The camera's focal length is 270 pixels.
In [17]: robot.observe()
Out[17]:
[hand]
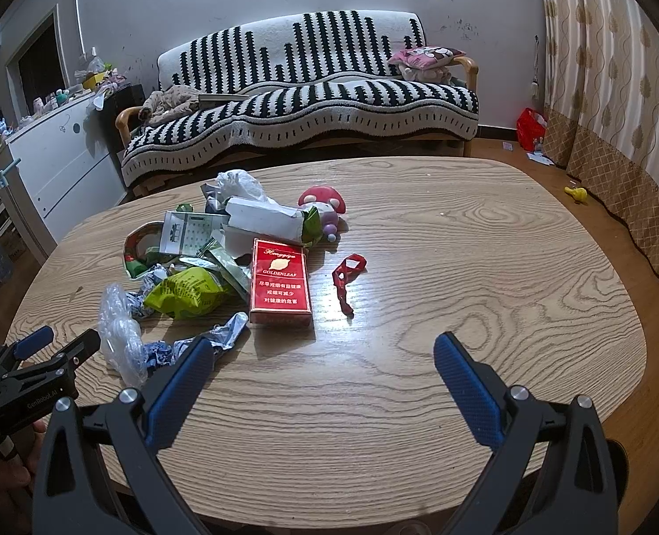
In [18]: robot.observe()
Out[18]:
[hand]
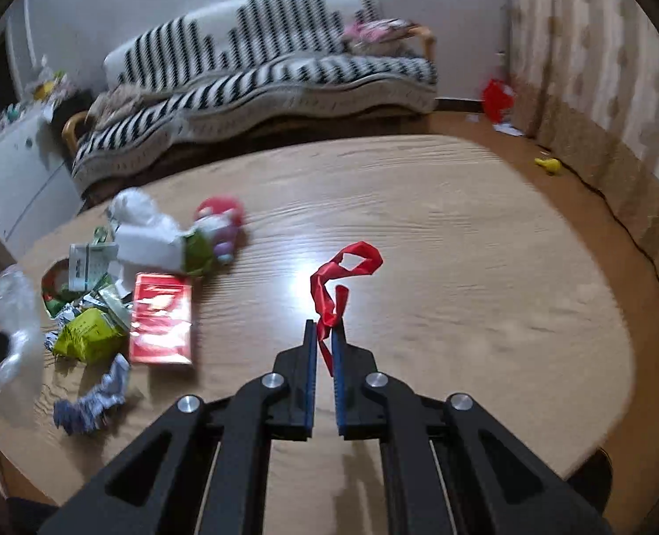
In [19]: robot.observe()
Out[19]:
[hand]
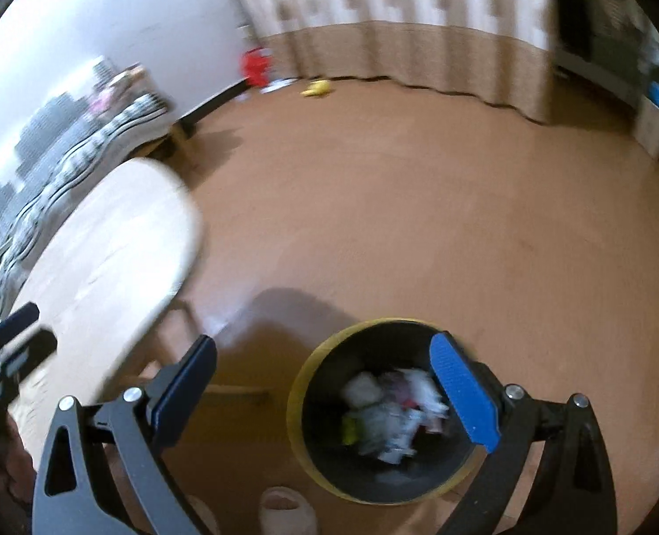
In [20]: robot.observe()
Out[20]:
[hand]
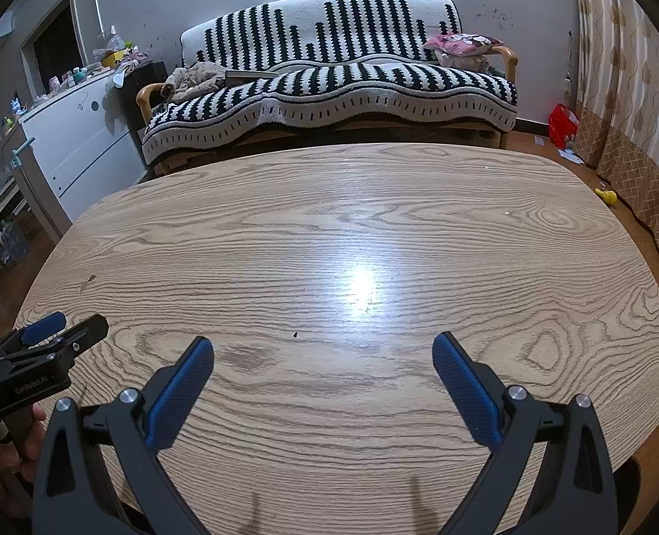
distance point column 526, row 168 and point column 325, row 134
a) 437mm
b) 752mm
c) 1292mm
b
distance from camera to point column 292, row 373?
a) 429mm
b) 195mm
b
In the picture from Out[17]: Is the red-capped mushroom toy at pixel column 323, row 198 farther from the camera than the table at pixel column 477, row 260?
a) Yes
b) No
a
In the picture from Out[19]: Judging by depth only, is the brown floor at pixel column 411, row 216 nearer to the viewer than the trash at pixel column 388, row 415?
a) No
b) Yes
a
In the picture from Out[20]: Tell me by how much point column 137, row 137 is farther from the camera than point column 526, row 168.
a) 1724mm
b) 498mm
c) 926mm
c
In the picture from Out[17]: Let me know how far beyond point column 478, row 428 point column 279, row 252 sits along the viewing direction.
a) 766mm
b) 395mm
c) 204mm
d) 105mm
c
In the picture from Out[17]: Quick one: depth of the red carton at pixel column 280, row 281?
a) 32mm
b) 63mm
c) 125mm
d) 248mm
d
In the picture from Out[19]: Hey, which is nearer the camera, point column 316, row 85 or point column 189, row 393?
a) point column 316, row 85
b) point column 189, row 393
b
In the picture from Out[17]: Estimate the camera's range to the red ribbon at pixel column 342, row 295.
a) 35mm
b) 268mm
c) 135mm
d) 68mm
b
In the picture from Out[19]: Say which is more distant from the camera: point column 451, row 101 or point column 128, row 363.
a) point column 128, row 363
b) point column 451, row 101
b
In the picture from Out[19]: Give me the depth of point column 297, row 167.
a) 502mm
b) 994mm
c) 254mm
b
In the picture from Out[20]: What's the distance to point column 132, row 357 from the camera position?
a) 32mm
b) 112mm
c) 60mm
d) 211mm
d
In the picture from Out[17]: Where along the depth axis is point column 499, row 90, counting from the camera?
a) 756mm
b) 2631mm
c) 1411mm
c
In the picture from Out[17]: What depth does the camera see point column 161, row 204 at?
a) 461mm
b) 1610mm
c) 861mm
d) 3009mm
a
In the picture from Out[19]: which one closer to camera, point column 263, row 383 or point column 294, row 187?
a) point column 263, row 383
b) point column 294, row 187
a
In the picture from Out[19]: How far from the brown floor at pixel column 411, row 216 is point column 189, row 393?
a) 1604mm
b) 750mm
b
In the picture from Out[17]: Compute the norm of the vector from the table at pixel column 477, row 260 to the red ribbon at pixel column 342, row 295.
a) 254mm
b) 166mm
b
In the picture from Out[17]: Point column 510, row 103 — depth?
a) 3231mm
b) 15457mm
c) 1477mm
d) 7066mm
c
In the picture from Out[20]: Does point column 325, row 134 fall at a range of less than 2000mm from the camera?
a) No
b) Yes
b
